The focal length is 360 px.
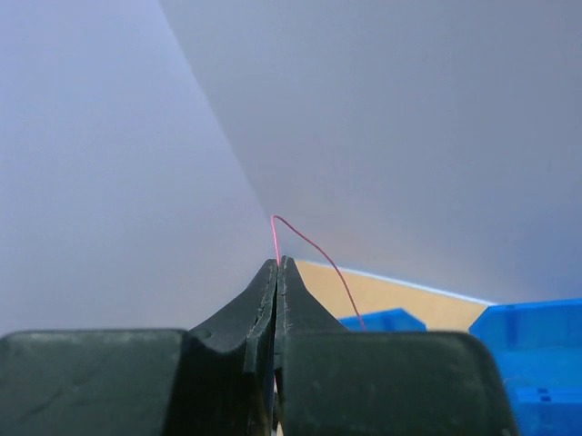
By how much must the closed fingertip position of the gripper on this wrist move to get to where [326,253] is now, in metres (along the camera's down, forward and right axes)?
(0.068, 0.796, 0.093)

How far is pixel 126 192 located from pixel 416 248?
1.947 feet

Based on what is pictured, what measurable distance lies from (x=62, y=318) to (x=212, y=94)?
1.764 feet

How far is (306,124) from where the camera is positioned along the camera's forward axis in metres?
0.695

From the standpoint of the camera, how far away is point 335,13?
0.509m

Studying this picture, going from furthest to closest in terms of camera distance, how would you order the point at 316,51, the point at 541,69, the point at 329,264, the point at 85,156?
the point at 329,264, the point at 85,156, the point at 316,51, the point at 541,69

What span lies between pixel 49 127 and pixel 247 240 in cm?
50.3

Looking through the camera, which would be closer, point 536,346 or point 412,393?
point 412,393

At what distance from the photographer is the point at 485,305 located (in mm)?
718

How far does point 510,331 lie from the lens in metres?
0.597

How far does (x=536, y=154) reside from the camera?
48.5 cm

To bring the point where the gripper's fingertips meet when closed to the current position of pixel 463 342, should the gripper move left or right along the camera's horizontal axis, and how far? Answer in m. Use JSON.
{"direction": "right", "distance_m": 0.021}

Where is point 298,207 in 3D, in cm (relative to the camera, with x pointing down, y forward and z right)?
(-3.2, 88.9, 1.5)

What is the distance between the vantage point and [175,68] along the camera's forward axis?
733 mm

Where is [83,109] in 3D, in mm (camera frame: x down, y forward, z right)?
(-194, 619, -365)

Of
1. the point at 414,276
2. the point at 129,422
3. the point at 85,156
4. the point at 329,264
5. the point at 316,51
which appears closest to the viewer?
the point at 129,422

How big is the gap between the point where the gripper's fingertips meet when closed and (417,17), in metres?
0.444

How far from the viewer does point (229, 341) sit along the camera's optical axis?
6.9cm

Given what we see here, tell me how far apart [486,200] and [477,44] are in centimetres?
24.6

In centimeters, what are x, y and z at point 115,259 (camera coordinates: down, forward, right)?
(7.6, 69.7, -34.5)

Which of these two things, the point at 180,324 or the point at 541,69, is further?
the point at 180,324

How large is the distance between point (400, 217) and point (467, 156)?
198mm

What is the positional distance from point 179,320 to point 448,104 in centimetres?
69.9

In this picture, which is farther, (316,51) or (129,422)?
(316,51)

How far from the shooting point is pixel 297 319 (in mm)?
84

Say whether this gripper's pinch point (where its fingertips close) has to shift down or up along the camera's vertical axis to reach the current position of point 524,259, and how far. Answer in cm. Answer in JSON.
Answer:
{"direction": "down", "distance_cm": 4.7}

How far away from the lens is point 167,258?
781 millimetres
